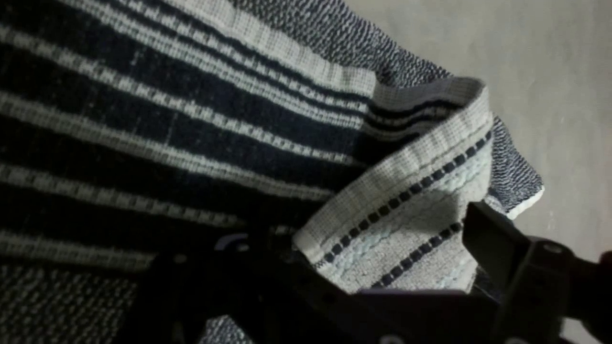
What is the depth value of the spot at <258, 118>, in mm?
150 millimeters
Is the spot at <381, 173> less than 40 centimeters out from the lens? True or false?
true
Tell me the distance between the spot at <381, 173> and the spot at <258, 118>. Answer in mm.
59 millimeters
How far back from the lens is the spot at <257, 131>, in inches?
5.9 inches
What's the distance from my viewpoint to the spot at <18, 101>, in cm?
10.5 centimeters
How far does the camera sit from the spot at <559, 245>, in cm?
11.5 centimeters
